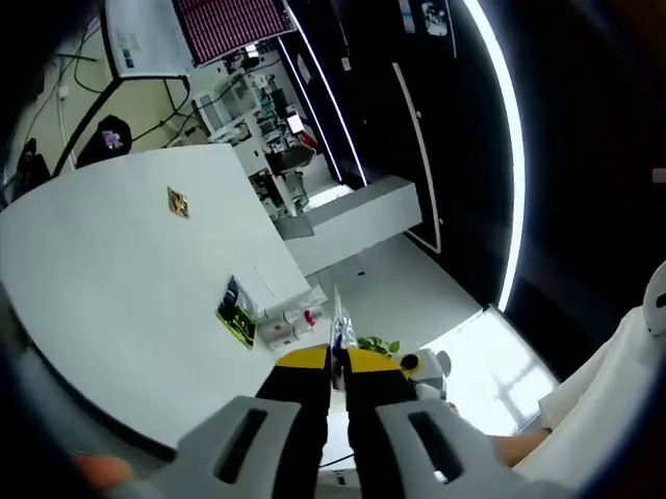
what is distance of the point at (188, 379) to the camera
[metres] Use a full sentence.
The z-distance from the camera to the point at (188, 379) is 0.20 metres.
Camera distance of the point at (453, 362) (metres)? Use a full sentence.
The distance between the lens and the point at (453, 362) is 2.14 metres.
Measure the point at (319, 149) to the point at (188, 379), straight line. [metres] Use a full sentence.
A string stretched from the point at (319, 149) to the point at (188, 379) would measure 5.69 metres.
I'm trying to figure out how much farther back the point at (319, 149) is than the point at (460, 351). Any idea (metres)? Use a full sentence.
Subtracting the depth of the point at (460, 351) from that of the point at (319, 149) gives 2.98 metres.
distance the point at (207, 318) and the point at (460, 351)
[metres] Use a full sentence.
The real-world distance between the point at (207, 318) and the point at (460, 351) is approximately 2.83 metres.
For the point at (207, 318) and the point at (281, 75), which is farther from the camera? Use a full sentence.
Of the point at (207, 318) and the point at (281, 75), the more remote from the camera is the point at (281, 75).
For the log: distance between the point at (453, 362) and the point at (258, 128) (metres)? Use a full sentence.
The segment joining the point at (453, 362) and the point at (258, 128) has a length of 4.21 metres.
